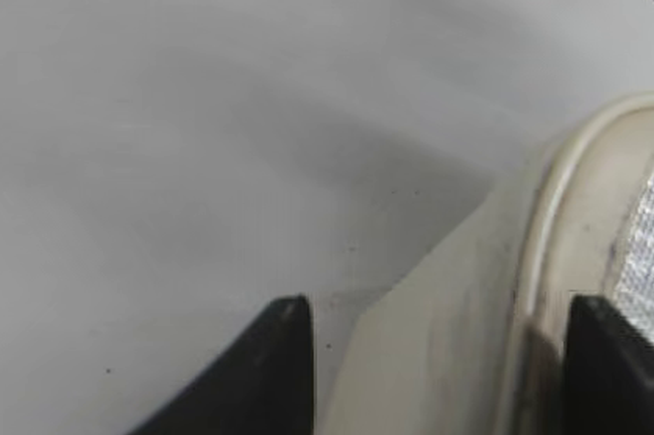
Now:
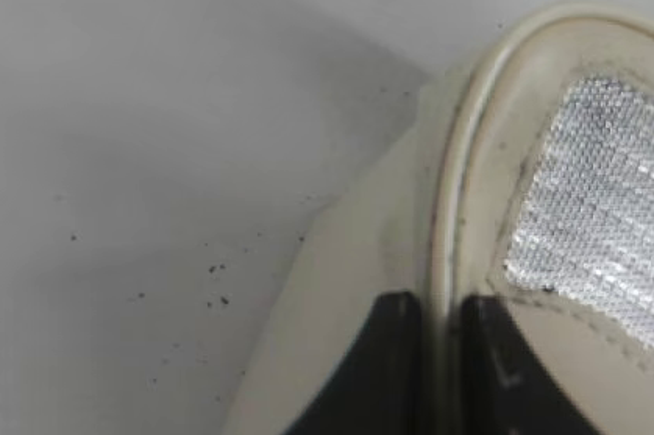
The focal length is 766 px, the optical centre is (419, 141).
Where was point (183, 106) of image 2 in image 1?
[188, 233]
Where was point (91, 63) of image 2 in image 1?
[99, 202]
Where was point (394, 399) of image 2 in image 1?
on the gripper
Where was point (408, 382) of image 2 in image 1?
on the gripper
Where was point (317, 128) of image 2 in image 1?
[318, 239]
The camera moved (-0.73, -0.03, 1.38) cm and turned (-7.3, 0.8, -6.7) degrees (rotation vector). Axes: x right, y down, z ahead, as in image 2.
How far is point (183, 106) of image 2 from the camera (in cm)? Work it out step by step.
Match in image 1: (188, 233)
Lens distortion: small
Without the rotation = (188, 233) rotated by (7.3, -0.8, 6.7) degrees = (174, 107)
Parallax in x = 174 - 183 = -9 px, too small to triangulate
Estimated depth ≈ 25.7 cm
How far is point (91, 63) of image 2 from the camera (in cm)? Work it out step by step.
Match in image 1: (99, 202)
Lens distortion: small
Without the rotation = (99, 202) rotated by (7.3, -0.8, 6.7) degrees = (87, 66)
Parallax in x = 87 - 91 = -4 px, too small to triangulate
Estimated depth ≈ 25.3 cm
